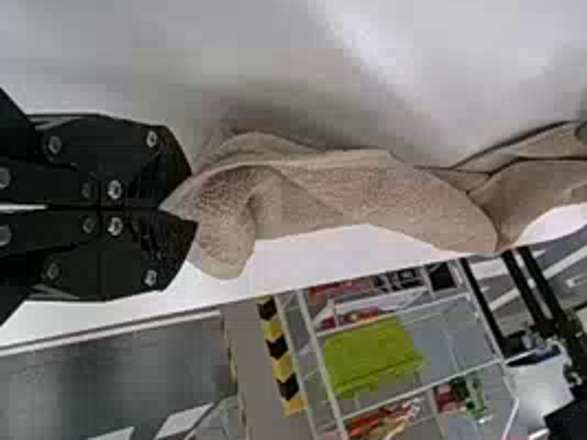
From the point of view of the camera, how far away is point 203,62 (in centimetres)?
23.4

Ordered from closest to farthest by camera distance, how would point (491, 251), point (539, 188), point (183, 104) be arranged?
point (183, 104) → point (539, 188) → point (491, 251)

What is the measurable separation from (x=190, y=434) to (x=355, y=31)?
8.950 metres

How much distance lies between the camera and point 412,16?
0.240 m

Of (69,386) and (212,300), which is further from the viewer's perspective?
(69,386)

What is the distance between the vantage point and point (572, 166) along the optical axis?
0.400 m

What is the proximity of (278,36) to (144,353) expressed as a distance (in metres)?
3.600

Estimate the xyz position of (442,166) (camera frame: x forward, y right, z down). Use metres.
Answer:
(0.406, 0.132, -0.047)

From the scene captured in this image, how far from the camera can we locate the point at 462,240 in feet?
1.464

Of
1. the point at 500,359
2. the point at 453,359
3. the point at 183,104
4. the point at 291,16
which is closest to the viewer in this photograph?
the point at 291,16

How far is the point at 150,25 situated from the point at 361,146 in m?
0.171

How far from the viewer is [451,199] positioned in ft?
1.251

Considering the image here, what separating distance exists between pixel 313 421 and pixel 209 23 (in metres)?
1.707

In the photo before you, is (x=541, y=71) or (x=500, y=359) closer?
(x=541, y=71)

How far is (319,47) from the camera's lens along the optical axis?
24.4 centimetres

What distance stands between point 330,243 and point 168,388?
4.725 metres

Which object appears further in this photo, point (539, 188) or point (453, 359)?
point (453, 359)

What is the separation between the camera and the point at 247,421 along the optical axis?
2763 millimetres

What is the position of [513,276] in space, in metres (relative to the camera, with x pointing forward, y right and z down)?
(2.362, 1.143, 0.294)

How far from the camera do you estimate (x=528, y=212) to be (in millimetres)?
442

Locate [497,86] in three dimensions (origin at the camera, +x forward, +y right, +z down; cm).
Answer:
(31.9, 14.5, -9.4)

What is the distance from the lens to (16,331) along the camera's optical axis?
0.450 meters
